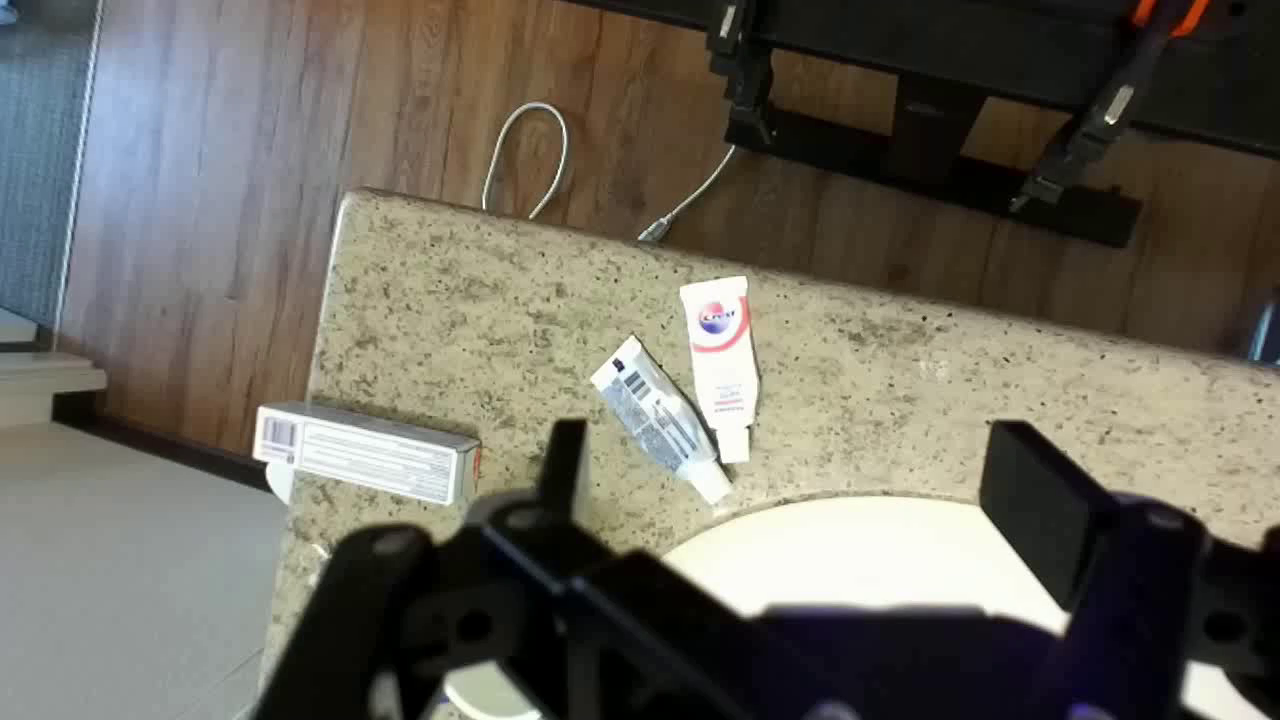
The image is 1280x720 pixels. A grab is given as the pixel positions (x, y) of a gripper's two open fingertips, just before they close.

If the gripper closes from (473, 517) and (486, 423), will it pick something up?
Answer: No

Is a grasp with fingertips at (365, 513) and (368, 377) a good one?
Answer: Yes

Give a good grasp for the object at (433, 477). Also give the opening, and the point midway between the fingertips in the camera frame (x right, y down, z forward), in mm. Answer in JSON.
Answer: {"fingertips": [[368, 492], [380, 401]], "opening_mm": 59, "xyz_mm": [-171, 54, 463]}

